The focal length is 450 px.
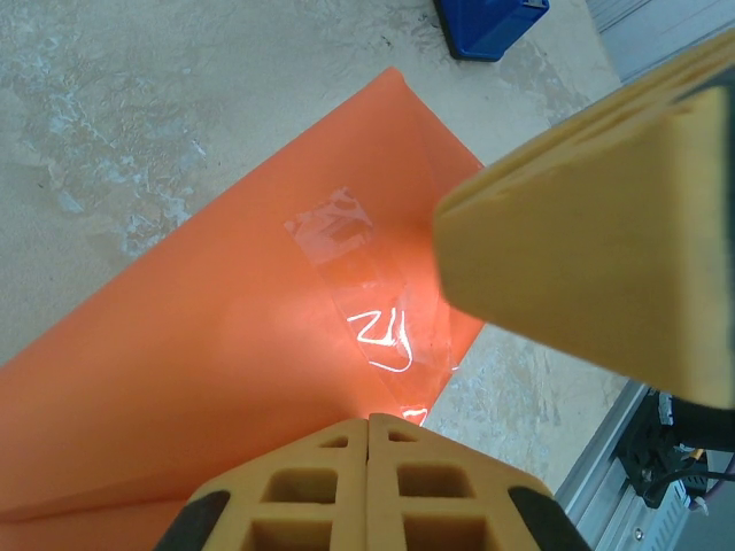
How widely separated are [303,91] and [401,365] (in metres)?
0.24

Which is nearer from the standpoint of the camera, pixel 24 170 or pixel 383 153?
pixel 383 153

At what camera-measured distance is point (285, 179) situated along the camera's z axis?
98 millimetres

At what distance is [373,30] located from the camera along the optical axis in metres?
0.34

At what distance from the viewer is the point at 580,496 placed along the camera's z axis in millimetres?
361

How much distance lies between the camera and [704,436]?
1.336 ft

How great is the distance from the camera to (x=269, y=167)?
0.323 ft

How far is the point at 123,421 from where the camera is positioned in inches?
2.93

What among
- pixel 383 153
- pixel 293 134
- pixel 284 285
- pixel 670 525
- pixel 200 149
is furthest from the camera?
pixel 670 525

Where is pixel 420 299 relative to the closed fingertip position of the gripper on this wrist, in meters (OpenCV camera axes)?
(0.013, -0.028, 0.011)

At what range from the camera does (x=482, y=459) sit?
0.07 meters

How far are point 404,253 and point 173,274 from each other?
0.05 meters

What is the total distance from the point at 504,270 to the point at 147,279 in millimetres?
64

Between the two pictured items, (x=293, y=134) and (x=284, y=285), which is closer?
(x=284, y=285)

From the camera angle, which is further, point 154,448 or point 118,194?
point 118,194

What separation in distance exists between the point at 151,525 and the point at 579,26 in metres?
0.63

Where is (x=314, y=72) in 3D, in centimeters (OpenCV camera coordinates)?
(-3.3, -13.4, 30.0)

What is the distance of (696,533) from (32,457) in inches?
23.18

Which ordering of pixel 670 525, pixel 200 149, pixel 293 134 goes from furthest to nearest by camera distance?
pixel 670 525, pixel 293 134, pixel 200 149

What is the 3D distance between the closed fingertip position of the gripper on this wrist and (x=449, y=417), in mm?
229

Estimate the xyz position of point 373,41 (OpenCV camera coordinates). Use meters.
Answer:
(0.008, -0.174, 0.336)

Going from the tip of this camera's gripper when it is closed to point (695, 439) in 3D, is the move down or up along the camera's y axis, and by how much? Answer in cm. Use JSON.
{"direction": "down", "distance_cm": 12.2}

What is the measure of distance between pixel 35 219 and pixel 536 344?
0.35m

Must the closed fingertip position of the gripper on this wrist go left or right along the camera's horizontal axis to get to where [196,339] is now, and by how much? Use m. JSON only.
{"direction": "left", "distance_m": 0.031}

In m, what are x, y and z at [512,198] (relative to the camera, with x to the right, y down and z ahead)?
(0.020, -0.010, 0.059)

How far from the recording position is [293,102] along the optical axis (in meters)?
0.29

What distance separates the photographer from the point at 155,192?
0.755 ft
